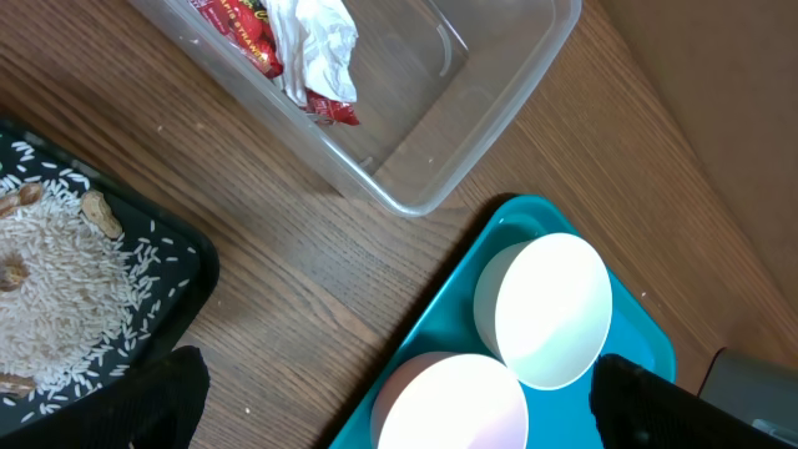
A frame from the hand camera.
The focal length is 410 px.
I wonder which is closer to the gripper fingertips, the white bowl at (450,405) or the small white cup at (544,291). the white bowl
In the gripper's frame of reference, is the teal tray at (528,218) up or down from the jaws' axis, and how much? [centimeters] down: 7.7 cm
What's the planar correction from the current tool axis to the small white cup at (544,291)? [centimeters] right: 12.2 cm; down: 12.9 cm
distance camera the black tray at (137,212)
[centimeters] about 22.8 cm
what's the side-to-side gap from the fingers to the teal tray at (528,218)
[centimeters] right: 11.0 cm
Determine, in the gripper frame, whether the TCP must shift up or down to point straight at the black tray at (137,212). down
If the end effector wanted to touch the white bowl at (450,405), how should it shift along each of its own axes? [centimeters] right: 3.7 cm; down: 17.8 cm; forward: 13.8 cm
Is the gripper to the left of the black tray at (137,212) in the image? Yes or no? no
